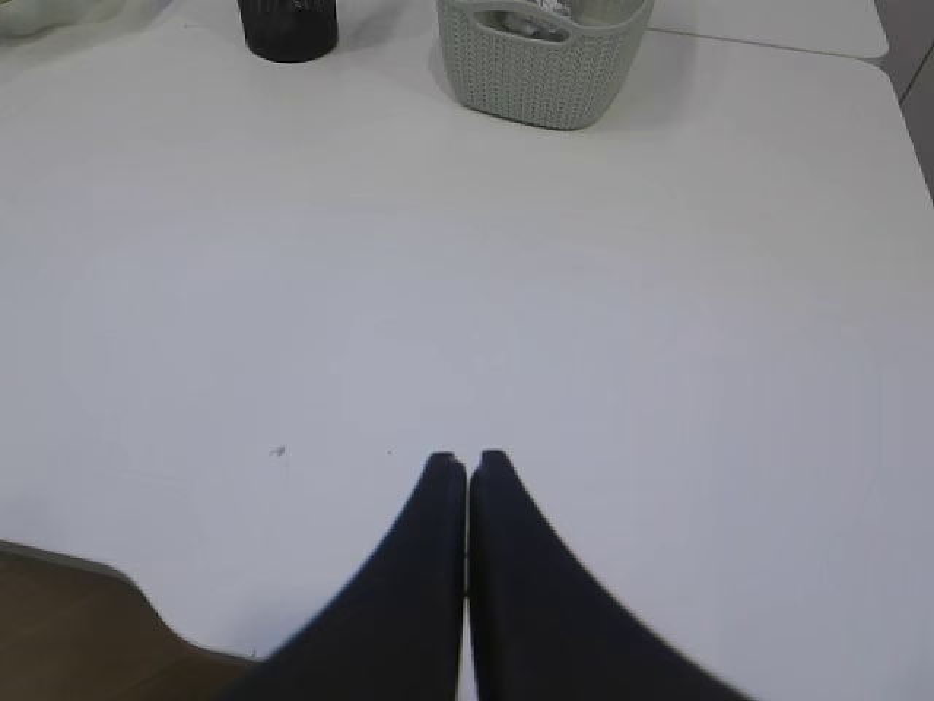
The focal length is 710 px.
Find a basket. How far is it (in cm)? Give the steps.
Position in the image: (545, 66)
Opposite edges: (444, 64), (631, 64)
Span in pixels = 631 - 444 = 187 px
Real span ~ 14.0 cm
Depth = focal length * real span / span in pixels = 710 * 14.0 / 187 = 53.2 cm
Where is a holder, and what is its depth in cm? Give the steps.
Position in the image: (289, 25)
Opposite edges: (244, 32), (337, 32)
Span in pixels = 337 - 244 = 93 px
Real span ~ 7.6 cm
Depth = focal length * real span / span in pixels = 710 * 7.6 / 93 = 58.0 cm
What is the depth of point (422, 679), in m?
0.06
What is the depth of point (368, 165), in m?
0.52
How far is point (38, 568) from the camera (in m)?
0.34
